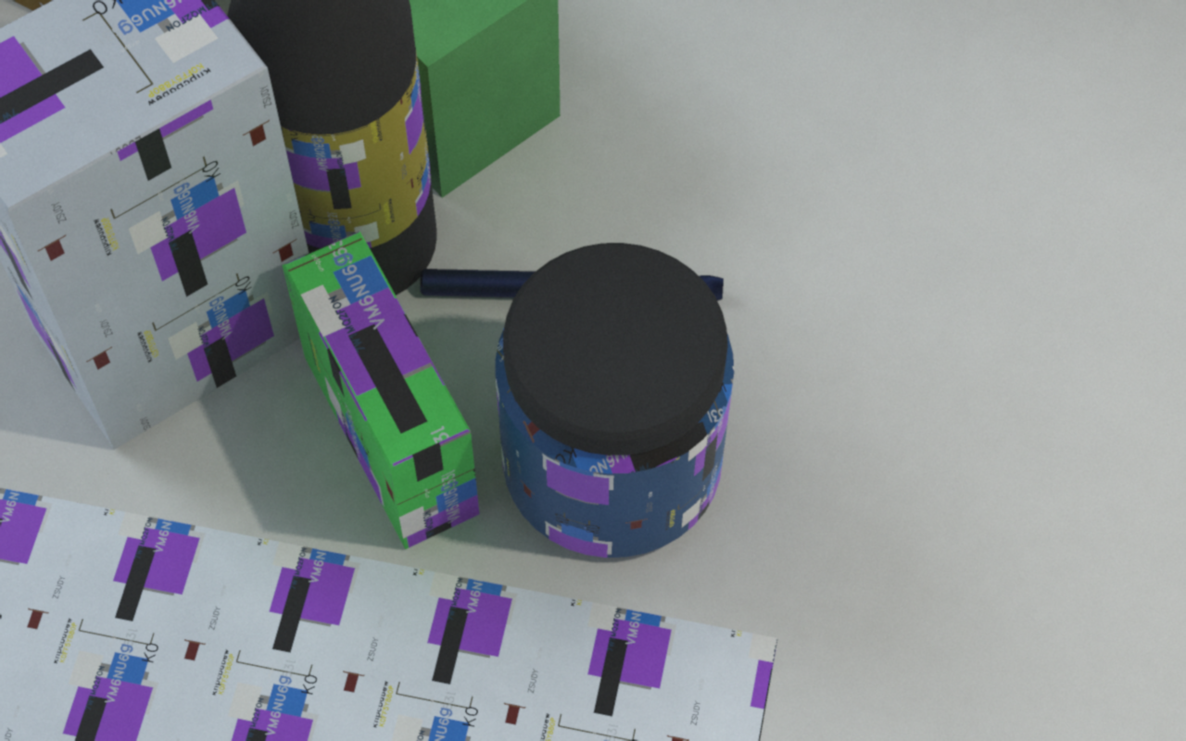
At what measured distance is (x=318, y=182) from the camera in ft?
2.428

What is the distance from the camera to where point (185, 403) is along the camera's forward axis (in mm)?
793

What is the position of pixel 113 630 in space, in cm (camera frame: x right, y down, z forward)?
(-16.7, 9.0, 75.6)

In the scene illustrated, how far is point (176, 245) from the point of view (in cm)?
71.1

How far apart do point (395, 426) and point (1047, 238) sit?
0.274 meters

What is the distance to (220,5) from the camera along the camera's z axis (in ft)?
2.887

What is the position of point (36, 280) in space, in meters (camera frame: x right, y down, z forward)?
(-0.175, -0.028, 0.683)

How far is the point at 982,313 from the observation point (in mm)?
815

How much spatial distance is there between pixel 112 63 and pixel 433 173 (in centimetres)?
18.5

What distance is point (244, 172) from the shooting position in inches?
27.64

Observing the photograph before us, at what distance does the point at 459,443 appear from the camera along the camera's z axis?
0.719 meters

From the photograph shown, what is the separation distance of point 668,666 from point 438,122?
214 mm

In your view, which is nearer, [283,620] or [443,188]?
[283,620]

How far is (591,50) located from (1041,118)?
0.180 meters

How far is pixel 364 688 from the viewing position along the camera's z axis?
0.747m

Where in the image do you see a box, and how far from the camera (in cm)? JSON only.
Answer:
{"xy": [384, 389], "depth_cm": 72.1}

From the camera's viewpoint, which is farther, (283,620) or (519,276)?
(519,276)

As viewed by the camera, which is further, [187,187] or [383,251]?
[383,251]
